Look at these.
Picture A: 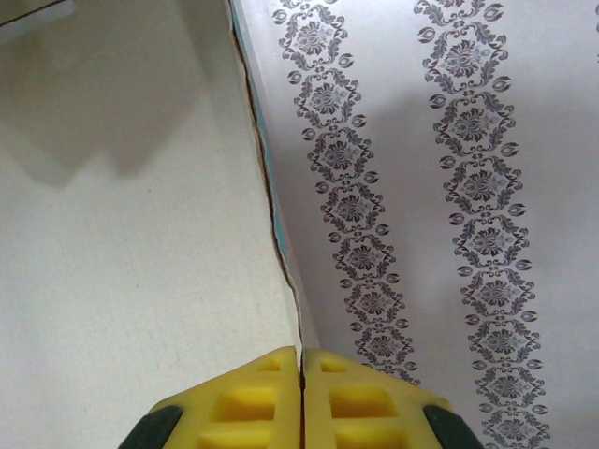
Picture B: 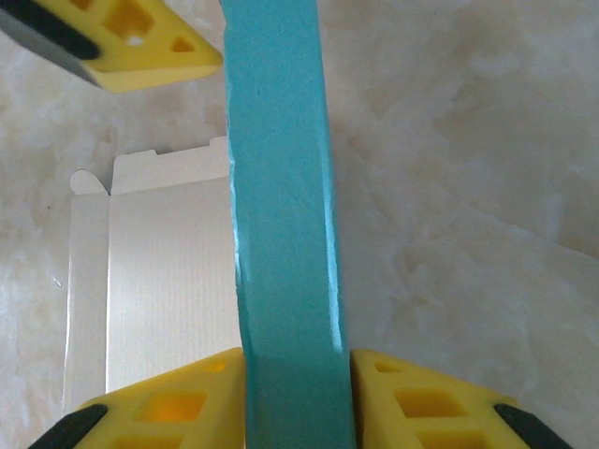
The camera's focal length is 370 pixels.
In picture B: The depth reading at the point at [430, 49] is 22.0cm.
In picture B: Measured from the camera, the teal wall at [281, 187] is 8.5cm away.
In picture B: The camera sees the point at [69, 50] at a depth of 8.9cm.
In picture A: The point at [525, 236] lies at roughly 36.3cm from the camera.
